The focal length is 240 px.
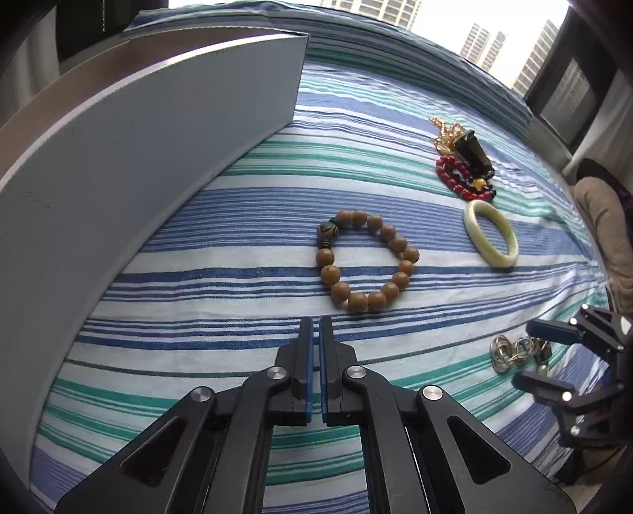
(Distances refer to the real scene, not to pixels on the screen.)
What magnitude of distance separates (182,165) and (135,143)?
43 millimetres

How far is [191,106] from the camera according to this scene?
4.05 inches

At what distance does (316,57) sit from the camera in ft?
1.222

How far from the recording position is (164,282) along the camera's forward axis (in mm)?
121

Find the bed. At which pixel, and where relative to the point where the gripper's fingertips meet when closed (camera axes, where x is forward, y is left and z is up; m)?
[237, 245], offset (0.011, 0.046, 0.045)

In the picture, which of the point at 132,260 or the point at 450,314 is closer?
the point at 132,260

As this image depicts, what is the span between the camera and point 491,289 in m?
0.166

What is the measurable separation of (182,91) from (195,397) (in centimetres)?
13.8

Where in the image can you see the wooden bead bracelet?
(365, 260)

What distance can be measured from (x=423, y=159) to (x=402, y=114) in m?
0.121

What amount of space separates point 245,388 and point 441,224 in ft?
0.632

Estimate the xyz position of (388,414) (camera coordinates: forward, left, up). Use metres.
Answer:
(0.058, -0.021, -0.044)

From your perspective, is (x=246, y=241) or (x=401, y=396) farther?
(x=246, y=241)

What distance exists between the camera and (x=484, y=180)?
0.803 feet

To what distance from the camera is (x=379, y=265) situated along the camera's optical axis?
155 mm

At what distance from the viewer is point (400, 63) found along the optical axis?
0.392 meters

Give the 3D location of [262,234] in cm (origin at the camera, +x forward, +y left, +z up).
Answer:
(14.9, 3.2, 1.7)

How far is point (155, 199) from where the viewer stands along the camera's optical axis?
12.0cm

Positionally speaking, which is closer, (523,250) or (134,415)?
(134,415)
